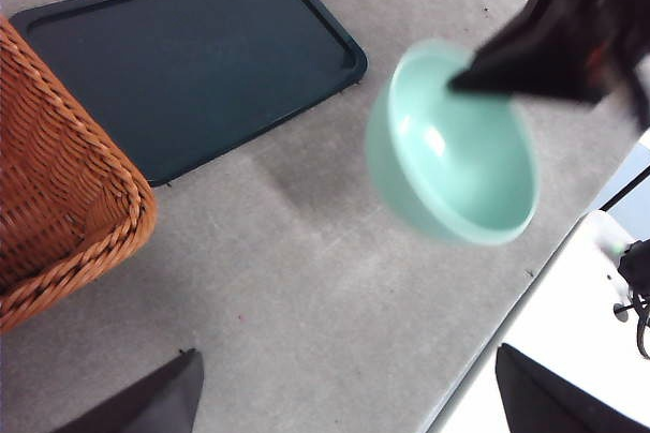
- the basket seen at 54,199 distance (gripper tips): 27 centimetres
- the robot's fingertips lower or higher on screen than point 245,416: higher
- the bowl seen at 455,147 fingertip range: 28 centimetres
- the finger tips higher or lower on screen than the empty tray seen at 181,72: lower
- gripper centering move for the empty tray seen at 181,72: 14 centimetres to the left, 6 centimetres up
